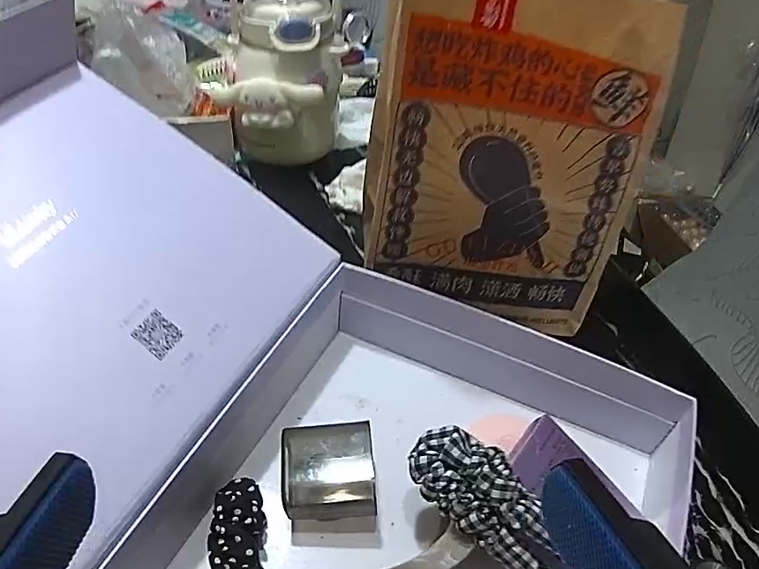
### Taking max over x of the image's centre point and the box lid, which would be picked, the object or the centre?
the centre

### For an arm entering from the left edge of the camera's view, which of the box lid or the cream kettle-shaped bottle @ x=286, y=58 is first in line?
the box lid

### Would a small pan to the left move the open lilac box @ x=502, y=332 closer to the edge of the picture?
yes

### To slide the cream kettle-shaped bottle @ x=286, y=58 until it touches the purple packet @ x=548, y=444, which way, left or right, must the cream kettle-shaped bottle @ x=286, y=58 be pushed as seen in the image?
right

